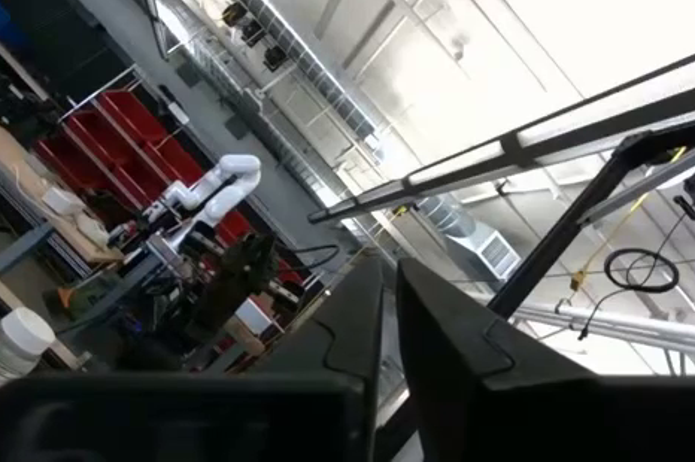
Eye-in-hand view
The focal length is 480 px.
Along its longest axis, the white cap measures 4.7 cm.
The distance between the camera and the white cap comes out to 46.7 cm.
